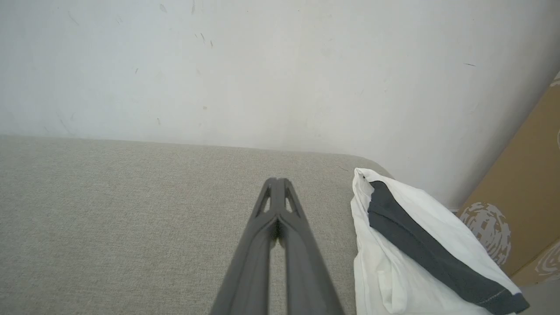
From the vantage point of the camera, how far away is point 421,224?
0.929 ft

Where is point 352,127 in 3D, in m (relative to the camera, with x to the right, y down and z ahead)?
(0.212, -0.082, 0.617)

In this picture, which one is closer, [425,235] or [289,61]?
[425,235]

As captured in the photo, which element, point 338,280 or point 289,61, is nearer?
point 338,280

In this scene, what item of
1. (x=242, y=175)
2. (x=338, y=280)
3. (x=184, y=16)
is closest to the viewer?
(x=338, y=280)

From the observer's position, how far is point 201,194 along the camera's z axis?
31.9 centimetres

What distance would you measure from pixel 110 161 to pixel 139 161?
0.048 meters

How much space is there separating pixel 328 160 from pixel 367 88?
0.763ft

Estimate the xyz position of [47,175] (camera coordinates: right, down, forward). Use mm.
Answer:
(-353, 29, 314)

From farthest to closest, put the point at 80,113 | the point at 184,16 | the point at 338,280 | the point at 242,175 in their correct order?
1. the point at 80,113
2. the point at 184,16
3. the point at 242,175
4. the point at 338,280

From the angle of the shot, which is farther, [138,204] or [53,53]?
[53,53]

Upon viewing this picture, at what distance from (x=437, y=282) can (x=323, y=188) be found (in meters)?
0.195

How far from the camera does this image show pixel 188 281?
0.701 feet

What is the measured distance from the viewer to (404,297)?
0.221 metres

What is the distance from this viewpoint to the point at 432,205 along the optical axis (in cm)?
31.5

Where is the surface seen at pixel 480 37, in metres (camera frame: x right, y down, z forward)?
(0.491, -0.289, 0.498)

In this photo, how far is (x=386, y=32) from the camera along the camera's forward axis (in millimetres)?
488

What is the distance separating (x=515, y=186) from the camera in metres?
0.587

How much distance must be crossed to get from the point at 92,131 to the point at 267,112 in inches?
19.30

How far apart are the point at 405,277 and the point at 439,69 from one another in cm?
53.6

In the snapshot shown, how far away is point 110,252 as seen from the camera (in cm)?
22.4

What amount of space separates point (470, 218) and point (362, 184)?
647 mm

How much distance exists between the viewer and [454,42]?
503 millimetres
